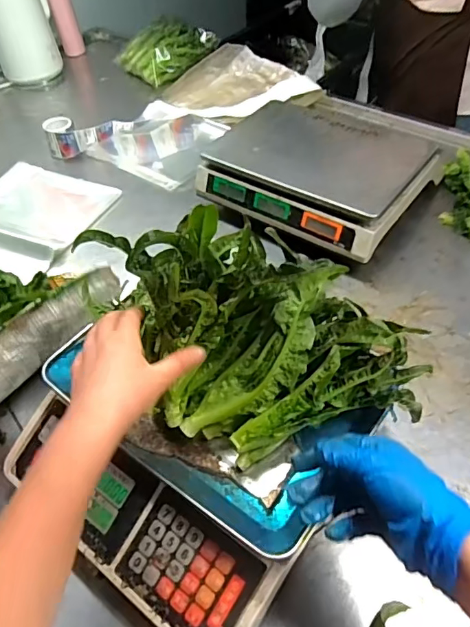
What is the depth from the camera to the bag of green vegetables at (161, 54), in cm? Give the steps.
Edge pixels: (116, 60), (219, 40)
True size across the view ≈ 26.9 cm
Apparent size = √((219 - 116)² + (60 - 40)²) = 105 px
Focal length ≈ 490 px
Depth = focal length × true size / apparent size = 490 × 26.9 / 105 = 125.5 cm
